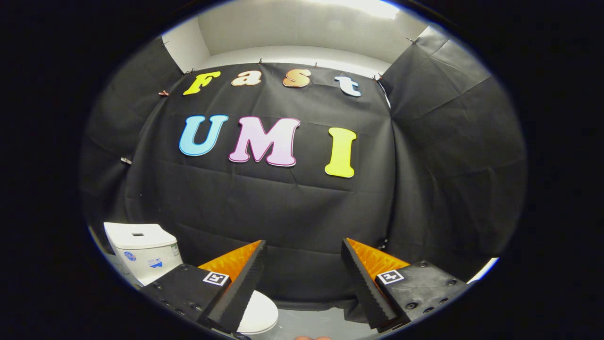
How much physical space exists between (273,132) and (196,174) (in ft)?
1.599

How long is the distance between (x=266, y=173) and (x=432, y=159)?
814mm

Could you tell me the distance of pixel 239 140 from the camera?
28.71 inches

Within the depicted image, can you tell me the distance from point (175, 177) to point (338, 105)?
1105 mm

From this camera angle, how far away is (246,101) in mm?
805

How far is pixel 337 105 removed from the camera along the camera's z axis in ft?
2.831

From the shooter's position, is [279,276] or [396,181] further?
[396,181]

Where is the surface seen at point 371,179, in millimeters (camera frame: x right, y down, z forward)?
(348, 21, 781)

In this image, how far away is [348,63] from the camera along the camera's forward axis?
3.342ft

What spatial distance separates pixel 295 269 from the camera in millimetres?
617

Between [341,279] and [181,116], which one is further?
[181,116]

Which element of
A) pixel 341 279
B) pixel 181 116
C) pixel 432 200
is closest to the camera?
pixel 432 200

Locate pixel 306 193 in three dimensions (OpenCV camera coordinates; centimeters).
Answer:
(0.3, 9.2, 71.7)

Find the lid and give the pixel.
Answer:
(258, 314)

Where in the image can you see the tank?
(141, 250)

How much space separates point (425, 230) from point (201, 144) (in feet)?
4.196

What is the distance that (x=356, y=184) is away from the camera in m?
0.763

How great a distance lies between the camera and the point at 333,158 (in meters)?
0.775

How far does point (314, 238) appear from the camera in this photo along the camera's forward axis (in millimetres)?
673

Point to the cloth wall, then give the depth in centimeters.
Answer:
(292,208), 69.4 centimeters
